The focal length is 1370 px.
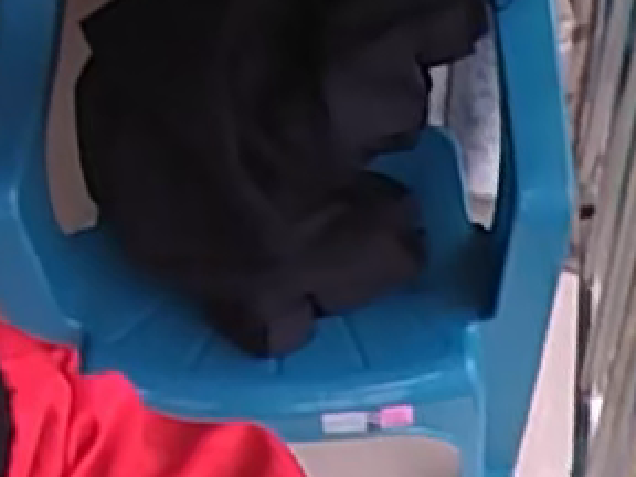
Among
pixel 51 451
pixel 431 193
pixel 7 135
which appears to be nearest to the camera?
pixel 51 451

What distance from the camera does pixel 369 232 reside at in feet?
4.000

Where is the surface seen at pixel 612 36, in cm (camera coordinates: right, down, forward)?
(30.1, -20.6, 140.1)

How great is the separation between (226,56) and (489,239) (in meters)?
0.294

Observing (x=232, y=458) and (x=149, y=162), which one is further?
(x=149, y=162)

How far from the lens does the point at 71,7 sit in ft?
3.987

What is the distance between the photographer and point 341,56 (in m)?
1.137

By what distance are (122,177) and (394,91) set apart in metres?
0.257

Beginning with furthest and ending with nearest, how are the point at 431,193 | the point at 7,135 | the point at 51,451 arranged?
the point at 431,193, the point at 7,135, the point at 51,451

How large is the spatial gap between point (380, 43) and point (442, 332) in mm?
262

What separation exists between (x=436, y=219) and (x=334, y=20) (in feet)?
0.762

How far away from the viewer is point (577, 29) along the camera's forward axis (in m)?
1.337

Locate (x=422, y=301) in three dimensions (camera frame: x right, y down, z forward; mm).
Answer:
(94, 56, 1222)

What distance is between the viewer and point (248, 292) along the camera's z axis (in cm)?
122.0

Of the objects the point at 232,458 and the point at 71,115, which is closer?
the point at 232,458

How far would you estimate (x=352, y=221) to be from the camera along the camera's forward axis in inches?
47.98

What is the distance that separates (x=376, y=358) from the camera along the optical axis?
1210mm

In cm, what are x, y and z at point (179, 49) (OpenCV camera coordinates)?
(-11.9, -16.2, 117.3)

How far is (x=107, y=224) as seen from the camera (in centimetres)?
123.0

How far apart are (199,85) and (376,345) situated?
278 millimetres

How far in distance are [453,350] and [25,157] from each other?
16.41 inches

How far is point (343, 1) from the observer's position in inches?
45.04
